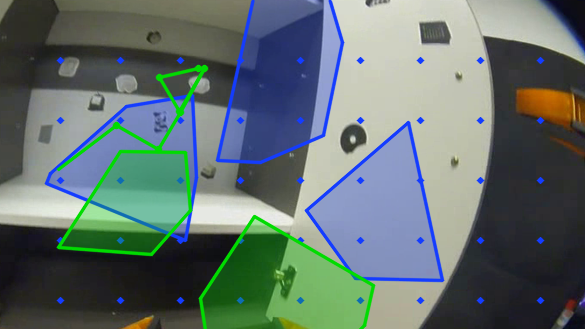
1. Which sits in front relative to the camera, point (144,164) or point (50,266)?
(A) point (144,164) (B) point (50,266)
B
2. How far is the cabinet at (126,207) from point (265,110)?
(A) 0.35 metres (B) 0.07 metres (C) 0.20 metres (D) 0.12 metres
A
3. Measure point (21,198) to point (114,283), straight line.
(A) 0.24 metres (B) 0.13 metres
A
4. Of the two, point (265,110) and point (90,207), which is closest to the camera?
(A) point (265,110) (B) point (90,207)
B
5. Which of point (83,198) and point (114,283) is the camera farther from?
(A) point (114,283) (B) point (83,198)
A
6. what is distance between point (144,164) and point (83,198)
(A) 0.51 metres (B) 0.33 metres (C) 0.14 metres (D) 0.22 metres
D
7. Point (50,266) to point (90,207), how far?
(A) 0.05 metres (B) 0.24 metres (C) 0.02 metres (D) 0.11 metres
B
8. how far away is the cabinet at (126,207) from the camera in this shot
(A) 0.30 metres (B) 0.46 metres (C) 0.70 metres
A
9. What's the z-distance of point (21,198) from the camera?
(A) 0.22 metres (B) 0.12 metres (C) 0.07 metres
A
